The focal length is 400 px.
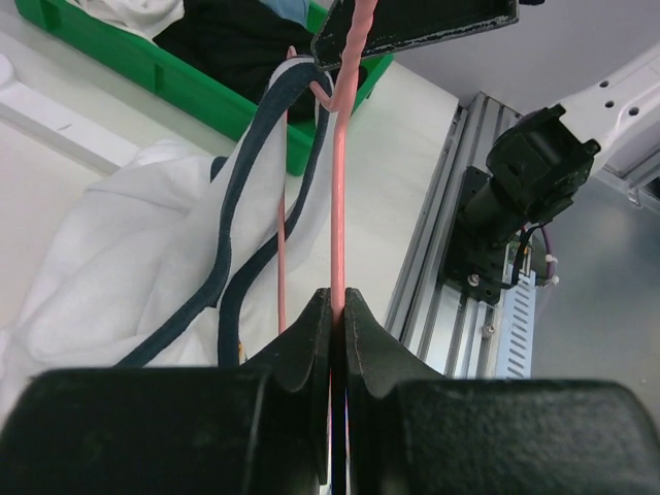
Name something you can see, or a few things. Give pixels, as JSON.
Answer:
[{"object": "hanger", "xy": [337, 206]}]

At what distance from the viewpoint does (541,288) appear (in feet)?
1.539

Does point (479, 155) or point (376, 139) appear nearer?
point (376, 139)

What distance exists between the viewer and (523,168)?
36.6 cm

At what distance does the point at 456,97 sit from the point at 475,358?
1.577ft

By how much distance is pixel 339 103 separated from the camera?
131 millimetres

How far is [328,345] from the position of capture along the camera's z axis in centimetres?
9.6

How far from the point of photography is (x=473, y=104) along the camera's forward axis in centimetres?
65.4

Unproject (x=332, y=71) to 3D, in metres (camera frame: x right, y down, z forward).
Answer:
(-0.001, -0.078, 0.177)

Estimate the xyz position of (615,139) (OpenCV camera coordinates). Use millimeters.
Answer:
(238, -92, 339)

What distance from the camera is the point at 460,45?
0.635m

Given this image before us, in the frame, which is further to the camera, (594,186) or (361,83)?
(594,186)

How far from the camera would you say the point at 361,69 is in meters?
0.471

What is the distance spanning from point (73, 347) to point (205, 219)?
9.6cm

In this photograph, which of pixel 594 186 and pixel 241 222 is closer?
pixel 241 222

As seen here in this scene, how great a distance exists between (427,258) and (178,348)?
0.283 meters

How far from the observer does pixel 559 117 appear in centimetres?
35.5

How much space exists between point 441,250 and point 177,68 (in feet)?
1.061
